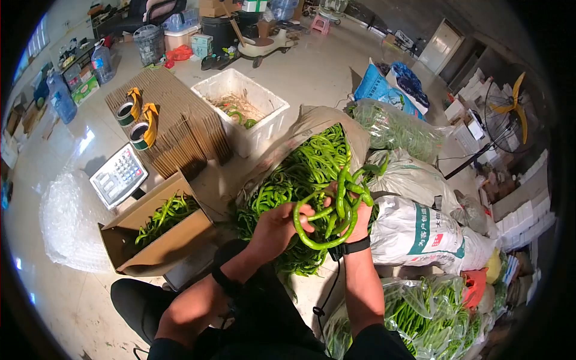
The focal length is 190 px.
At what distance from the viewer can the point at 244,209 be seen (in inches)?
32.52

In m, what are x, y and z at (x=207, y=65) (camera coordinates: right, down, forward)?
(-0.661, -0.934, 1.371)

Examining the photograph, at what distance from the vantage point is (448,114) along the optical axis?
2139 millimetres

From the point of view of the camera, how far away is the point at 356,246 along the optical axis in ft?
1.156

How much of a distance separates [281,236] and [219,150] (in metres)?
0.634

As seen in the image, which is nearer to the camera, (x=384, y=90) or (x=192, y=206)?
(x=192, y=206)

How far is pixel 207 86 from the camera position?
1.013 metres

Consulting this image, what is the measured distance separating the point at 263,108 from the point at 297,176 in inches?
22.90

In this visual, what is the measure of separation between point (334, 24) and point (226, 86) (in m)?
4.014

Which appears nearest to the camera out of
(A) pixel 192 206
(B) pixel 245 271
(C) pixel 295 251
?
(B) pixel 245 271

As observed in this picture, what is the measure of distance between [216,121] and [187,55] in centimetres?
133.0

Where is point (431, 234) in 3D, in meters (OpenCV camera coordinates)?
(0.763, 0.331, 0.661)

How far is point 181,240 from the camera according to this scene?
18.12 inches

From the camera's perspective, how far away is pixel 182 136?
0.640 metres

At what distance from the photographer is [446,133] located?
3.311 feet

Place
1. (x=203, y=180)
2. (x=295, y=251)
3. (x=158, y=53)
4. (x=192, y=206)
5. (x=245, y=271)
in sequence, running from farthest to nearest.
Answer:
1. (x=158, y=53)
2. (x=203, y=180)
3. (x=295, y=251)
4. (x=192, y=206)
5. (x=245, y=271)

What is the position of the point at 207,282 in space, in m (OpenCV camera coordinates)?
(-0.134, 0.204, 0.271)

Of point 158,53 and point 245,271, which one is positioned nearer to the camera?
point 245,271

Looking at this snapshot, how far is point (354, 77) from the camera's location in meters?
1.820

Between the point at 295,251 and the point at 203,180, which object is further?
the point at 203,180

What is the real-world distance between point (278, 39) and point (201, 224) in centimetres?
178.1

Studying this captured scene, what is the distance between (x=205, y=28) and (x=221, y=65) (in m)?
0.532

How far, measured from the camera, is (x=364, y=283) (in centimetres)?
32.4
